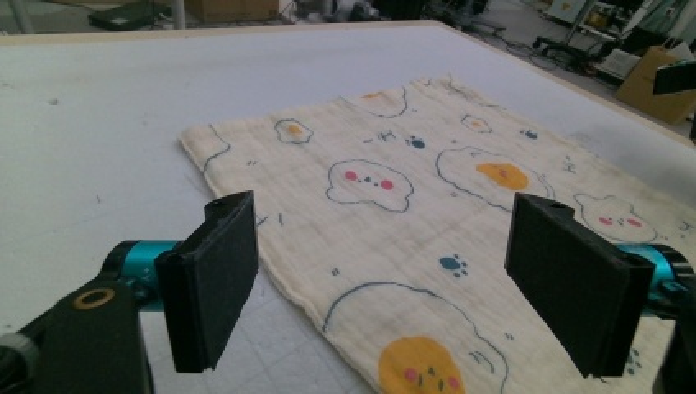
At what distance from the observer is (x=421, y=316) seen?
16.2 centimetres

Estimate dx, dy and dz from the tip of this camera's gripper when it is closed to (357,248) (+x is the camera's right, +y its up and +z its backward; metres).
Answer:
(-0.005, -0.019, -0.071)

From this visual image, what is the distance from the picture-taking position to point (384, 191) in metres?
0.224

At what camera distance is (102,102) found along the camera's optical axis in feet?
0.775

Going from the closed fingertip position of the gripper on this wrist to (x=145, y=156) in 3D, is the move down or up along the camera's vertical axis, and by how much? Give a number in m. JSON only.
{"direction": "up", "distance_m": 0.031}

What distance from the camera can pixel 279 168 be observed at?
0.222m

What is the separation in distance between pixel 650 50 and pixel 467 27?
1366mm

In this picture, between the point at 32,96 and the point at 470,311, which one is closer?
the point at 470,311

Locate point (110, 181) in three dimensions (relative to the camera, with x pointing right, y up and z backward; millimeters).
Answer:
(-125, 8, -186)

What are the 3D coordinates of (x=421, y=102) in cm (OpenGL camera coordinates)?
(6.8, 8.9, -33.3)

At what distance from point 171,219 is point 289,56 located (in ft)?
0.769

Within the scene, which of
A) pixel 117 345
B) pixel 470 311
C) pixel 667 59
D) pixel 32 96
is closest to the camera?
pixel 117 345

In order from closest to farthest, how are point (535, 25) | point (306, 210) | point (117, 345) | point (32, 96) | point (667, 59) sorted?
point (117, 345) < point (306, 210) < point (32, 96) < point (667, 59) < point (535, 25)

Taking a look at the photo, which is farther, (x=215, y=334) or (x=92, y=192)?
(x=92, y=192)

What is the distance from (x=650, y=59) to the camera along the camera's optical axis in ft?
7.893

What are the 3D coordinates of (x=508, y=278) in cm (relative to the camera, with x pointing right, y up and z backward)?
(8.5, -4.3, -19.0)

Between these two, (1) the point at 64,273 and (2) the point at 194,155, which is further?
(2) the point at 194,155

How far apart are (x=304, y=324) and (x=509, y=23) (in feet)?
14.555

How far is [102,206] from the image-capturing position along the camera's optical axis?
0.173m

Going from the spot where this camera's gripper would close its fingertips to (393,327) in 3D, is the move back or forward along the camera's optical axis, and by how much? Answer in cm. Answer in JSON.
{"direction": "forward", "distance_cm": 4.2}

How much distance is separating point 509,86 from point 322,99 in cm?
24.8

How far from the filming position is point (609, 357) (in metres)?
0.063

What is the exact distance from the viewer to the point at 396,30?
0.501 m

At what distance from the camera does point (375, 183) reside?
0.751 ft

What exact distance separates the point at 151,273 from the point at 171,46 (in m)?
0.314

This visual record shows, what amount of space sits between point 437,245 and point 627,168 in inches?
9.56

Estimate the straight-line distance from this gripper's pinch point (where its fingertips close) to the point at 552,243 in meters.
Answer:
0.050
